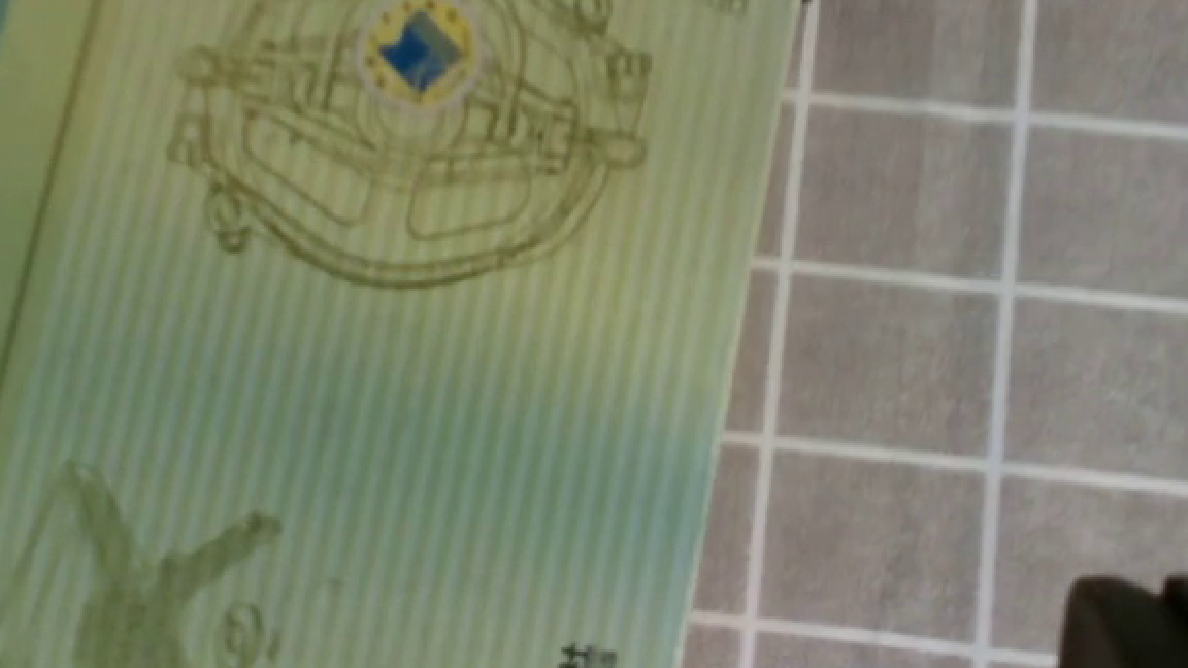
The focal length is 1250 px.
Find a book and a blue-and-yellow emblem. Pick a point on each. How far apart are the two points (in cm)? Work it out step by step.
Book: at (392, 104), depth ~ 17.9 cm
Blue-and-yellow emblem: at (419, 50), depth ~ 18.0 cm
Difference in the image plane ~ 0.9 cm
Depth difference = 18.0 - 17.9 = 0.1 cm
Total distance = sqrt(difference in the image plane**2 + depth difference**2) = sqrt(0.9**2 + 0.1**2) = 0.9 cm
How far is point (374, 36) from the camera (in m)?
0.18
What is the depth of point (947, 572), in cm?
27.6
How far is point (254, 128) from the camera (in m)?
0.18
